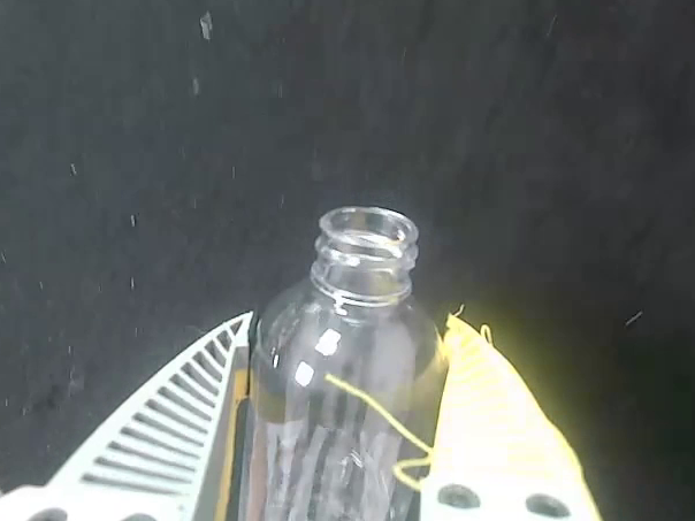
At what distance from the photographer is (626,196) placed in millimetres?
186

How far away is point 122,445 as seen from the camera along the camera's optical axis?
0.09 metres

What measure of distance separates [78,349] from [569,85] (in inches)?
9.95

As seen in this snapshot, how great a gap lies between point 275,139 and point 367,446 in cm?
16.4

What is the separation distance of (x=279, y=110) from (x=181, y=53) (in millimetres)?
69

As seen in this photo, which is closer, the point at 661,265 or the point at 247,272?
the point at 661,265

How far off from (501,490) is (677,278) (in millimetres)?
137

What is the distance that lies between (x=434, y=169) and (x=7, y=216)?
0.24m

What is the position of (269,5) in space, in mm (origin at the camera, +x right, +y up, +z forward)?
(-37, 121, 247)

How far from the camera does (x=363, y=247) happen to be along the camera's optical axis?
0.359 feet

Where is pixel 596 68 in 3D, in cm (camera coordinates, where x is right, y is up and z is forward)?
(9.0, 7.0, 19.4)

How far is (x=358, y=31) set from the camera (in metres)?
0.23

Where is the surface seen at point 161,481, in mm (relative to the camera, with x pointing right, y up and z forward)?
(-28, -34, 80)

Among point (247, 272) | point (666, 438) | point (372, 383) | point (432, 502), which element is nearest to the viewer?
point (432, 502)

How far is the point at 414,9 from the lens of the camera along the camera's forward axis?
0.727ft

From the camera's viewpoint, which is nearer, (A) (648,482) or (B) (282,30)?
(A) (648,482)

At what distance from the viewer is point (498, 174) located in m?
0.20

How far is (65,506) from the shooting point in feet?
0.23

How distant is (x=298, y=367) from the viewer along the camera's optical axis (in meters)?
0.11

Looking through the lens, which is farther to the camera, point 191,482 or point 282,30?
point 282,30

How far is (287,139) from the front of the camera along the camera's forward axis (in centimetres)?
23.5

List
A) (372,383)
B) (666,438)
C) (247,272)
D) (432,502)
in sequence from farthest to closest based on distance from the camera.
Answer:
(247,272)
(666,438)
(372,383)
(432,502)

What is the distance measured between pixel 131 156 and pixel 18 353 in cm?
12.3
